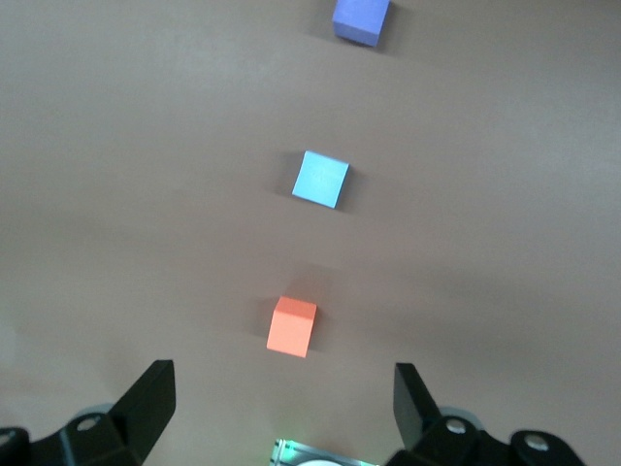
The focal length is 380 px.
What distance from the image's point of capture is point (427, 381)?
0.624m

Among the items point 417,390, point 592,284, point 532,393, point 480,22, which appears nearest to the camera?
point 417,390

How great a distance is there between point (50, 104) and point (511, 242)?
72.5 centimetres

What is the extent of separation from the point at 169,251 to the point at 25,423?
47.8cm

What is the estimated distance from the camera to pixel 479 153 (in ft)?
1.745

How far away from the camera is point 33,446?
0.345 ft

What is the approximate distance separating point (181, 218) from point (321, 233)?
222 mm

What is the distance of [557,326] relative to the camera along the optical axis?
1.909ft

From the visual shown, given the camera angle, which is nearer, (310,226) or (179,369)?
(310,226)

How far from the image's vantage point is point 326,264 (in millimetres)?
591

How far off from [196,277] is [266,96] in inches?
12.00

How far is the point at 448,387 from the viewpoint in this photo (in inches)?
24.55

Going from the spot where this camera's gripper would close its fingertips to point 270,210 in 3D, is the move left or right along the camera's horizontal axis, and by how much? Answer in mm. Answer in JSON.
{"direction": "left", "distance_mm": 55}

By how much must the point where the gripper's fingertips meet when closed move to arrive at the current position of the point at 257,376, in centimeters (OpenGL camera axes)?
(-8.5, -18.7, -48.7)

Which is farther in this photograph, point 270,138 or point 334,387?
point 334,387

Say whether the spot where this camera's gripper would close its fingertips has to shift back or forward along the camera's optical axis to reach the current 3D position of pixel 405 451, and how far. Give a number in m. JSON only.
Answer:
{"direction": "back", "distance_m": 0.074}

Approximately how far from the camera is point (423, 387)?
12.5cm

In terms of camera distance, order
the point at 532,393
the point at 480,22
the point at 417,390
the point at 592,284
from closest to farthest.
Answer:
1. the point at 417,390
2. the point at 480,22
3. the point at 592,284
4. the point at 532,393

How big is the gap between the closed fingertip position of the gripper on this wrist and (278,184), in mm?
427

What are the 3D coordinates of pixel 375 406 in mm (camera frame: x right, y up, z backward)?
(109, -296, -645)

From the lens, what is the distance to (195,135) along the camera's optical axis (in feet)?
1.833

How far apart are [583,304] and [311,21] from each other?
1.899 feet

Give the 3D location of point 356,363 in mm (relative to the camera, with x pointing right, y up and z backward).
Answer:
(73, -216, -628)

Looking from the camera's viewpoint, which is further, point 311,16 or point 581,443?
point 581,443

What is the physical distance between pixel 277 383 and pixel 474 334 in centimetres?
33.9

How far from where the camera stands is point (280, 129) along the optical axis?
547 mm

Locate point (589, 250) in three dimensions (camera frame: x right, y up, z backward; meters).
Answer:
(0.409, -0.024, -0.550)
